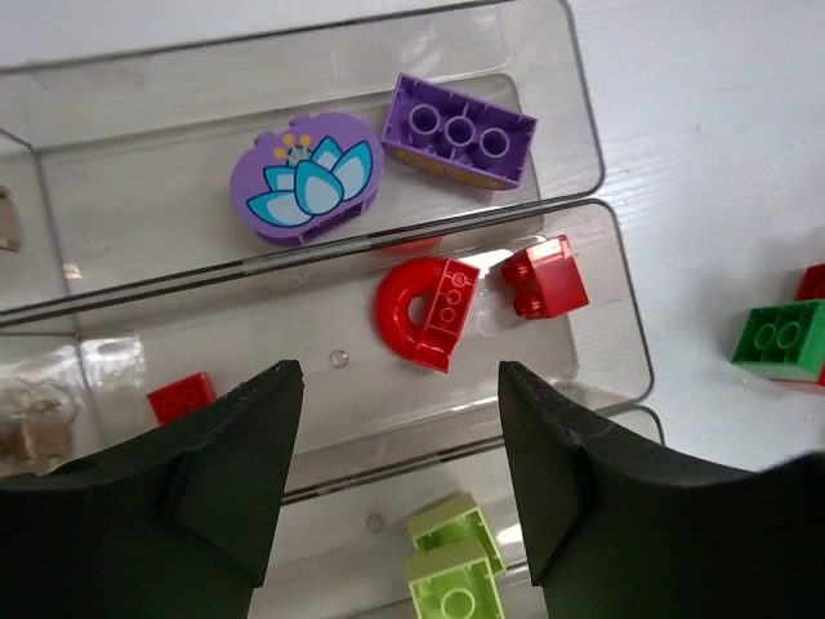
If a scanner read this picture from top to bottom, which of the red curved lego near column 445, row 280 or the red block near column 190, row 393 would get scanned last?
the red block
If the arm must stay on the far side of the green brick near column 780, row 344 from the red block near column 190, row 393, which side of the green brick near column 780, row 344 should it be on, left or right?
right
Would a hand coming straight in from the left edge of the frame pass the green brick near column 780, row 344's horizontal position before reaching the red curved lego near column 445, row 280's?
no
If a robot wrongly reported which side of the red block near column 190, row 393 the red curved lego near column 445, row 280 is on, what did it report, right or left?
left
